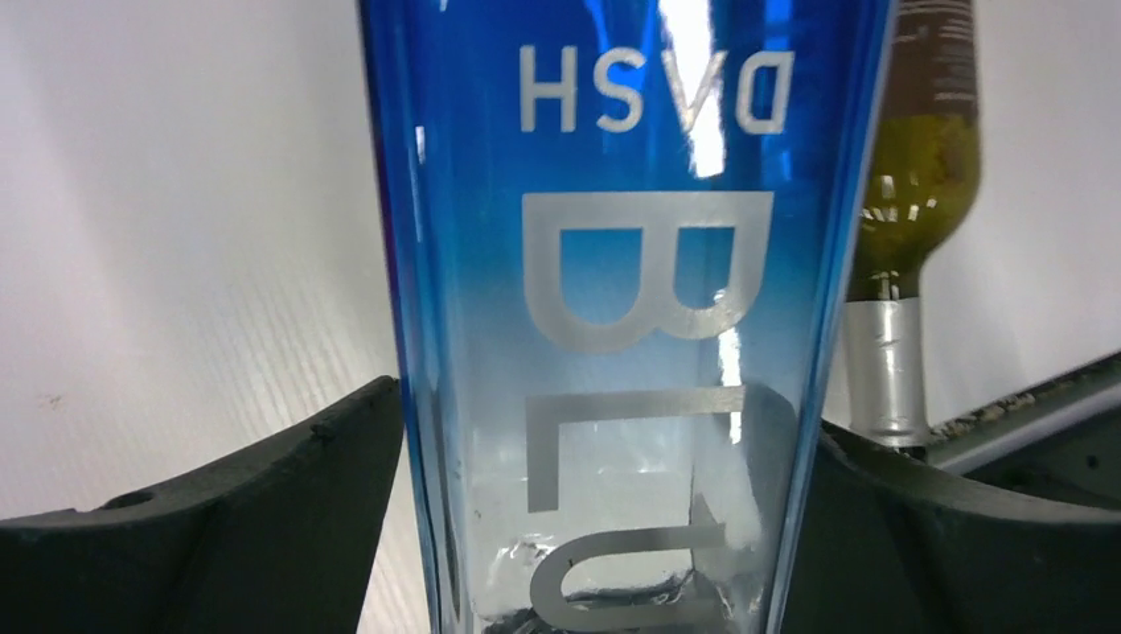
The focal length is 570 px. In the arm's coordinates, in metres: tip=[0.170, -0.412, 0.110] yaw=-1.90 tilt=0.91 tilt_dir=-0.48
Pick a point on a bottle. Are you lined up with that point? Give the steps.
Bottle: at (924, 175)
Going straight down, the gripper lands at: (519, 365)
Gap right in the picture ≈ 0.141 m
Gap up in the picture ≈ 0.071 m
Picture right, in the arm's axes = (cos(yaw), sin(yaw)) = (cos(-1.90), sin(-1.90)) = (-0.323, -0.946)
Picture up, in the arm's axes = (-sin(yaw), cos(yaw)) = (0.946, -0.323)
Move = gap right · picture right + gap up · picture up = 0.141 · (-0.323, -0.946) + 0.071 · (0.946, -0.323) = (0.022, -0.156) m
Goal = tip + move = (0.170, -0.412) + (0.022, -0.156) = (0.192, -0.568) m
Distance to move = √(0.022² + (-0.156)²) = 0.158 m
Lined up (within 0.02 m)? 0.158 ≥ 0.02, so no
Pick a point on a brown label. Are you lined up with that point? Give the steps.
Brown label: at (932, 75)
Going straight down, the gripper lands at: (519, 365)
Gap right in the picture ≈ 0.137 m
Gap up in the picture ≈ 0.104 m
Picture right, in the arm's axes = (cos(yaw), sin(yaw)) = (cos(-1.90), sin(-1.90)) = (-0.323, -0.946)
Picture up, in the arm's axes = (-sin(yaw), cos(yaw)) = (0.946, -0.323)
Move = gap right · picture right + gap up · picture up = 0.137 · (-0.323, -0.946) + 0.104 · (0.946, -0.323) = (0.054, -0.163) m
Goal = tip + move = (0.170, -0.412) + (0.054, -0.163) = (0.224, -0.575) m
Distance to move = √(0.054² + (-0.163)²) = 0.172 m
Lined up (within 0.02 m)? 0.172 ≥ 0.02, so no
